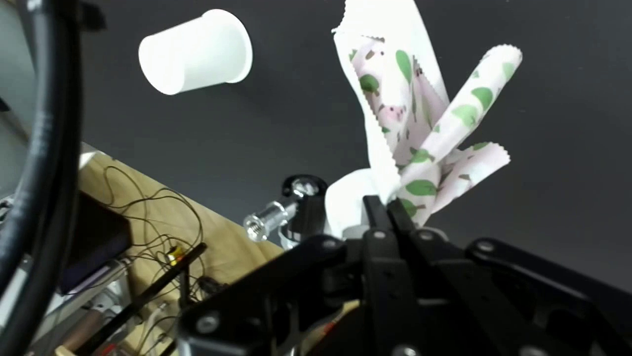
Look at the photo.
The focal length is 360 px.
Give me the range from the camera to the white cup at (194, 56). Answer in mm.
approximately 394 millimeters
